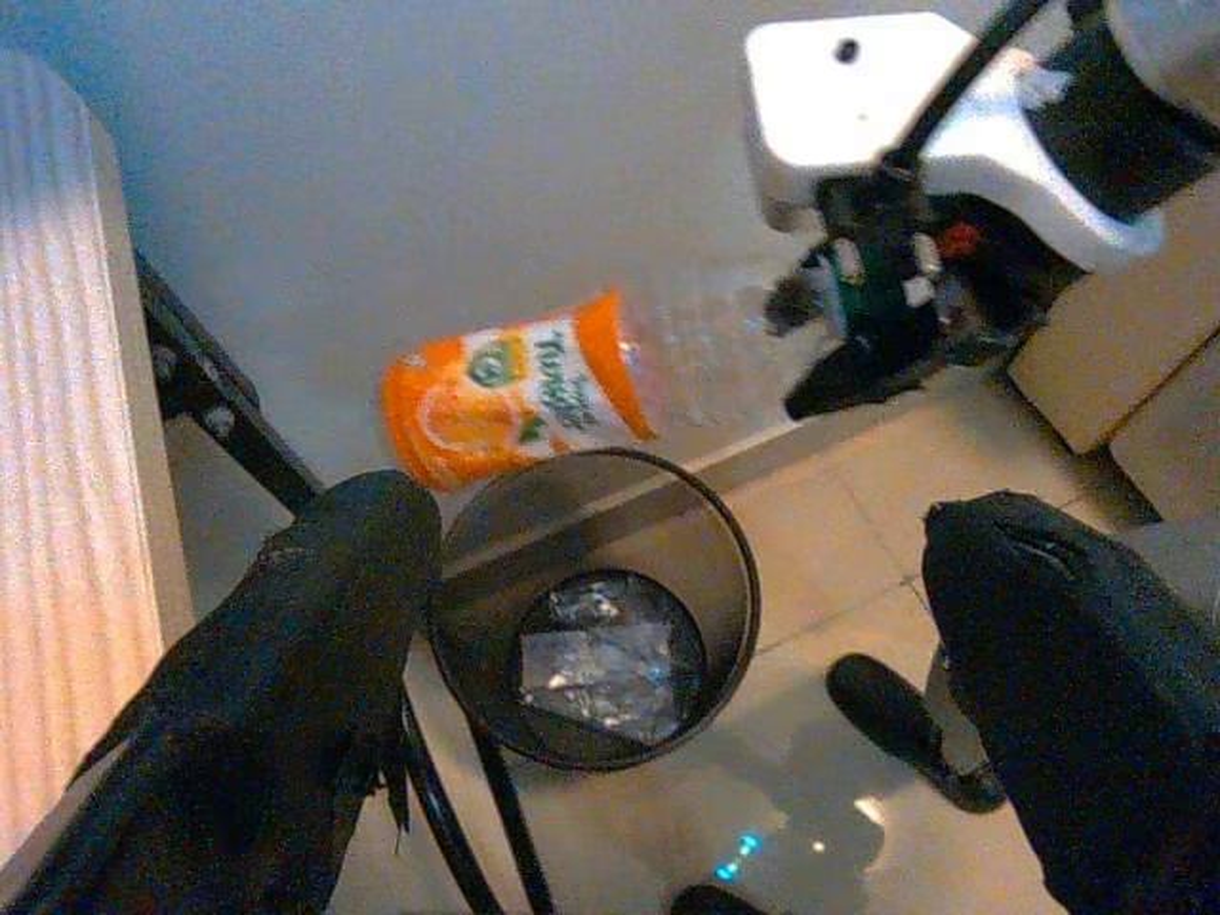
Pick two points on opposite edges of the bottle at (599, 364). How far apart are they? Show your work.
Physical span ≈ 5.0 cm
Edges: (587, 302), (615, 442)
Span in the image = √((615 − 587)² + (442 − 302)²) = 143 px
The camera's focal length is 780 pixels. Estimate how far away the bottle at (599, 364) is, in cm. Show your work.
Distance from the camera = focal length × physical span ÷ span in the image = 780 × 5.0 ÷ 143 = 27.3 cm
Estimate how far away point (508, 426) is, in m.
0.276
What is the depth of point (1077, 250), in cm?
18.2
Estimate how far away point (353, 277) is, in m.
0.444
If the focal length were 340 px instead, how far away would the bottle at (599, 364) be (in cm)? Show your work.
Distance from the camera = focal length × physical span ÷ span in the image = 340 × 5.0 ÷ 143 = 11.9 cm
